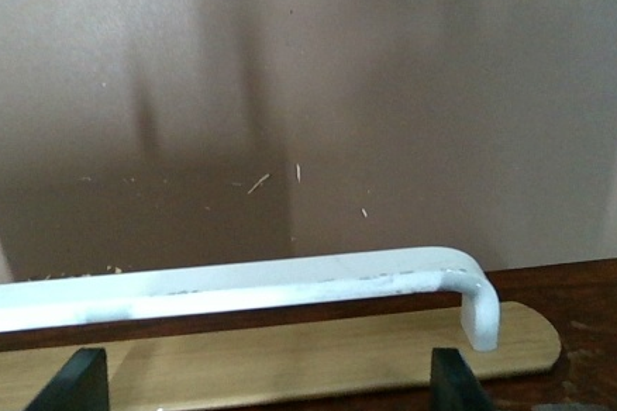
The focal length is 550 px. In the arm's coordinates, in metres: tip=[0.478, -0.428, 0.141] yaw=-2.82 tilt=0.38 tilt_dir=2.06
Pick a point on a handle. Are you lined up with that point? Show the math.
Handle: pixel (202, 290)
Going straight down, the gripper lands at: (268, 362)
Gap right in the image ≈ -0.017 m
Gap up in the image ≈ 0.028 m
Image right, in the arm's axes = (cos(yaw), sin(yaw)) = (cos(-2.82), sin(-2.82)) = (-0.949, -0.316)
Image up, in the arm's axes = (-sin(yaw), cos(yaw)) = (0.316, -0.949)
Move = gap right × image right + gap up × image up = -0.017 × (-0.949, -0.316) + 0.028 × (0.316, -0.949) = (0.025, -0.021) m
Goal = tip + move = (0.478, -0.428) + (0.025, -0.021) = (0.503, -0.449) m
Distance to move = √(0.025² + (-0.021)²) = 0.033 m
Lined up (within 0.02 m)? 0.033 ≥ 0.02, so no
